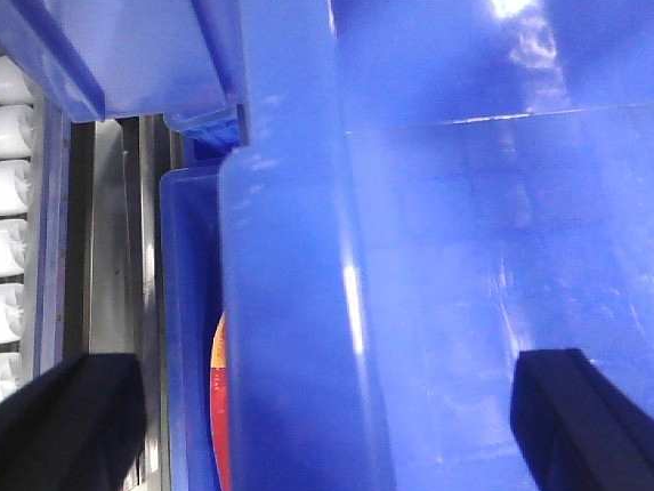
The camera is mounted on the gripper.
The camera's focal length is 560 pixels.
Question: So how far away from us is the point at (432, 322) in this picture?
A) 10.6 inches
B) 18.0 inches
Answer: A

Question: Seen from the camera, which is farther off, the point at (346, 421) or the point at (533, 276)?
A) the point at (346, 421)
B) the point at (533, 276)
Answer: B

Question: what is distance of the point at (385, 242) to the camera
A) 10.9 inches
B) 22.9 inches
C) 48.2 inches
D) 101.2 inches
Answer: A

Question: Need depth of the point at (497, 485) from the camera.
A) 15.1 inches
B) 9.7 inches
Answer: B

